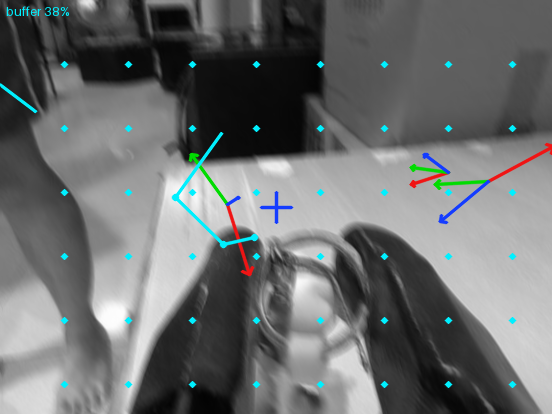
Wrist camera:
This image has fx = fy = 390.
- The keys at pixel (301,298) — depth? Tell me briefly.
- Around 4 in.
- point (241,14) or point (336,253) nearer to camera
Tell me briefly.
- Point (336,253), I think.
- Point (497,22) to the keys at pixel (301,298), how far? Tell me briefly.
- Roughly 20 in in a straight line.
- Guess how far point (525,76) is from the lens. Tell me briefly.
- About 20 in from the camera.
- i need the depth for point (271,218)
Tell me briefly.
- I'd say 13 in.
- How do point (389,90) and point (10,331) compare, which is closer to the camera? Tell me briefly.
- Point (389,90) is closer to the camera.
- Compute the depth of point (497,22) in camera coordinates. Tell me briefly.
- About 18 in.
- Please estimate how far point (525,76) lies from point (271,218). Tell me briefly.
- Around 16 in, point to point.
